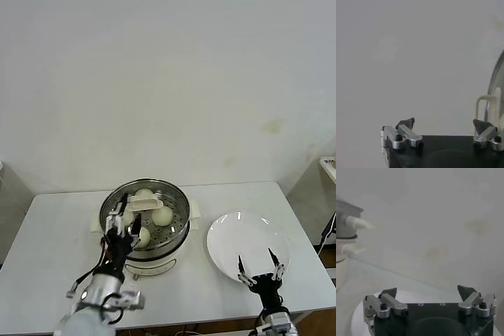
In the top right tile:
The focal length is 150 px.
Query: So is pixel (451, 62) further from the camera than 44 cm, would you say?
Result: yes
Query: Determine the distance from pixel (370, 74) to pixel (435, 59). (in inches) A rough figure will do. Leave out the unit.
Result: 11
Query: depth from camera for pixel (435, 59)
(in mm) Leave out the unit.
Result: 605
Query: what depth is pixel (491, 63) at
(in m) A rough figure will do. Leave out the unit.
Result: 0.56
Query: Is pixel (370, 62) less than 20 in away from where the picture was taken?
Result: no
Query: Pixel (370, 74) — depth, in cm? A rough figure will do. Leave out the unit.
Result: 65
